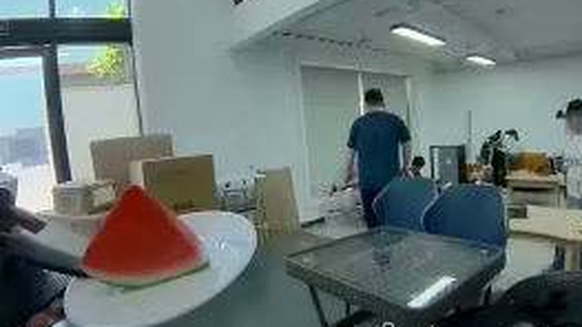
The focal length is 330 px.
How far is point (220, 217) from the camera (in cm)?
28.3
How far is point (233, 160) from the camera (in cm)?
413.0
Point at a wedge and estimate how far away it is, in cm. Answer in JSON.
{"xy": [142, 239], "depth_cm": 22.8}
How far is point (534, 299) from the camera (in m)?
0.813
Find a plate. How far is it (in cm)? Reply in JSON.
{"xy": [202, 266], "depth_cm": 23.1}
